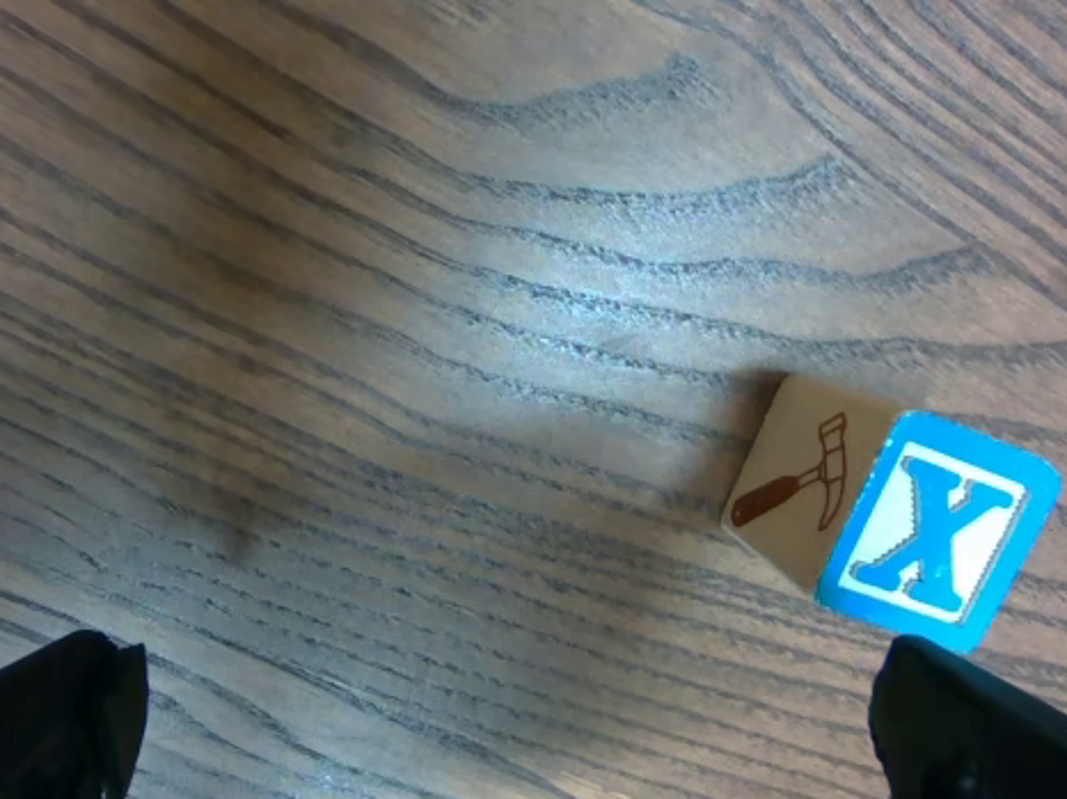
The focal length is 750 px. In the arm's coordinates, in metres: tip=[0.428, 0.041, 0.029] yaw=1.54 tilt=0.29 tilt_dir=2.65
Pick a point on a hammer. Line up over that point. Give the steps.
Hammer: pixel (827, 472)
Going straight down, the gripper lands at: (447, 567)
Gap right in the image ≈ 0.054 m
Gap up in the image ≈ 0.023 m
Image right, in the arm's axes = (cos(yaw), sin(yaw)) = (cos(1.54), sin(1.54)) = (0.031, 1.000)
Image up, in the arm's axes = (-sin(yaw), cos(yaw)) = (-1.000, 0.031)
Move = gap right · image right + gap up · image up = 0.054 · (0.031, 1.000) + 0.023 · (-1.000, 0.031) = (-0.021, 0.055) m
Goal = tip + move = (0.428, 0.041) + (-0.021, 0.055) = (0.407, 0.096) m
Length of the move = √((-0.021)² + 0.055²) = 0.059 m
Lined up before the move (within 0.02 m)? 0.059 ≥ 0.02, so no
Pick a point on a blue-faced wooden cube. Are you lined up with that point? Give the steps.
Blue-faced wooden cube: pixel (894, 504)
Going straight down, the gripper lands at: (447, 567)
Gap right in the image ≈ 0.060 m
Gap up in the image ≈ 0.020 m
Image right, in the arm's axes = (cos(yaw), sin(yaw)) = (cos(1.54), sin(1.54)) = (0.031, 1.000)
Image up, in the arm's axes = (-sin(yaw), cos(yaw)) = (-1.000, 0.031)
Move = gap right · image right + gap up · image up = 0.060 · (0.031, 1.000) + 0.020 · (-1.000, 0.031) = (-0.018, 0.061) m
Goal = tip + move = (0.428, 0.041) + (-0.018, 0.061) = (0.410, 0.102) m
Length of the move = √((-0.018)² + 0.061²) = 0.064 m
Lined up (within 0.02 m)? 0.064 ≥ 0.02, so no
